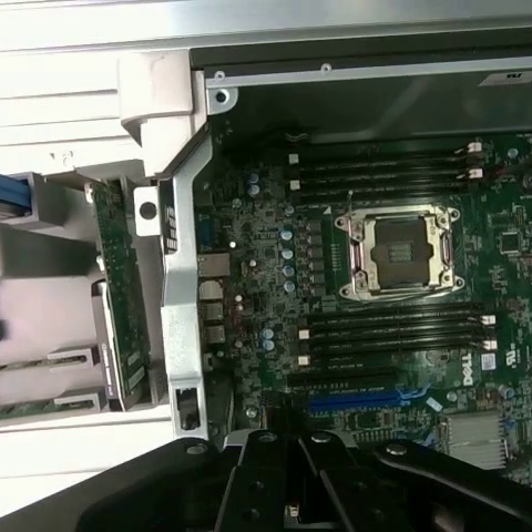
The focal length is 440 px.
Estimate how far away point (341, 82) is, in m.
0.213
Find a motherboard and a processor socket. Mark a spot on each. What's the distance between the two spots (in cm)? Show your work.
Motherboard: pixel (386, 290), depth ≈ 35.4 cm
Processor socket: pixel (401, 252), depth ≈ 35.4 cm
Gap across the image ≈ 3.4 cm
Depth gap = 35.4 - 35.4 = 0.0 cm
Distance = √(gap across the image² + depth gap²) = √(3.4² + 0.0²) = 3.4 cm
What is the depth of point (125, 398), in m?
0.299
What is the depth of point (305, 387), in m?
0.357
